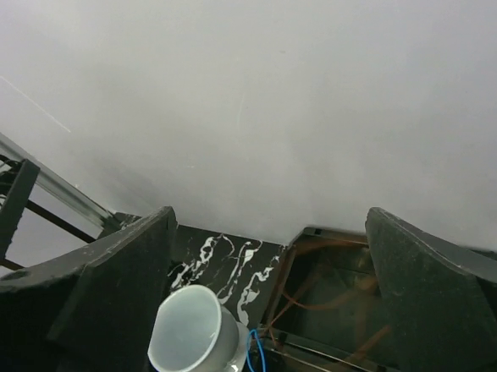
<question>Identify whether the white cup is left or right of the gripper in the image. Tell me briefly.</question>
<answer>Relative to the gripper, the white cup is on the left.</answer>
